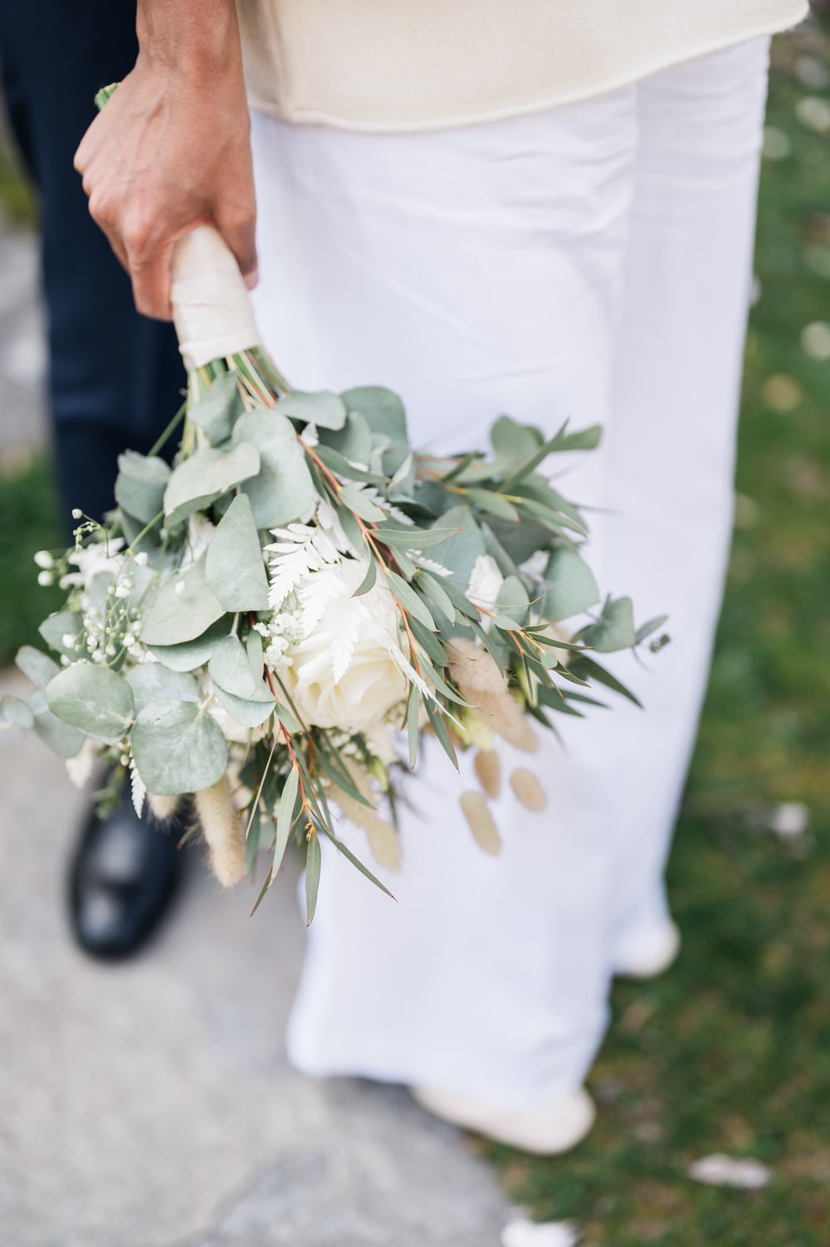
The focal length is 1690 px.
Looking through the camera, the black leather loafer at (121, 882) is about 1569 millimetres away.
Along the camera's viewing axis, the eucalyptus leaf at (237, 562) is 980 millimetres out.
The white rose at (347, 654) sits 948 millimetres from the camera.
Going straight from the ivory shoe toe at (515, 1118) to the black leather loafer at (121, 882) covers 419 millimetres.
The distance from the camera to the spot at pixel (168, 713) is 980 millimetres.
